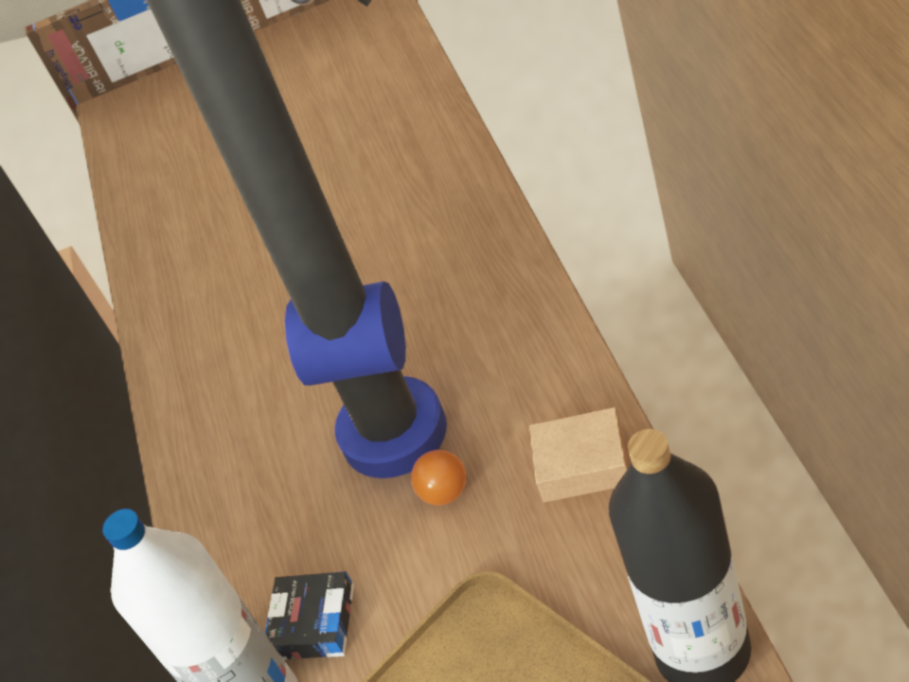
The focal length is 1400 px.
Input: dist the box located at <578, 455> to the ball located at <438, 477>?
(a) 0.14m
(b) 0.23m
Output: a
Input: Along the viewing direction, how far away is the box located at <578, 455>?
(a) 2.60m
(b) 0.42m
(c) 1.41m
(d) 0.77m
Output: c
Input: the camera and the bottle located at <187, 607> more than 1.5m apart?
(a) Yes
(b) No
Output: b
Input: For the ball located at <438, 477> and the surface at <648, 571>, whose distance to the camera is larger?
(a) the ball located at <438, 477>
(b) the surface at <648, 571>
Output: a
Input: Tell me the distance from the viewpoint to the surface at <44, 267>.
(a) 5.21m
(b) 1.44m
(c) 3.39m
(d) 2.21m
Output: d
